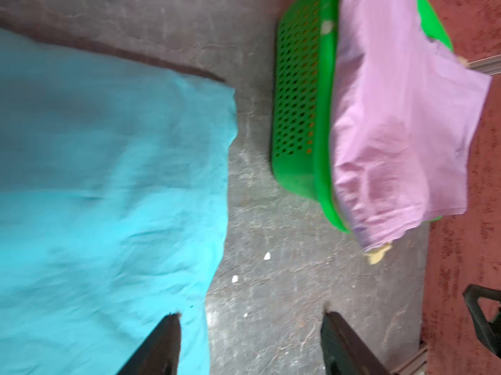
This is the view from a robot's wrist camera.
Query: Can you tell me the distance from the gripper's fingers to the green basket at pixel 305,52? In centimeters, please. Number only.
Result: 21.7
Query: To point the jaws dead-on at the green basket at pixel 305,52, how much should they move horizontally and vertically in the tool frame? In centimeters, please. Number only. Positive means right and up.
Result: (5.0, 9.0)
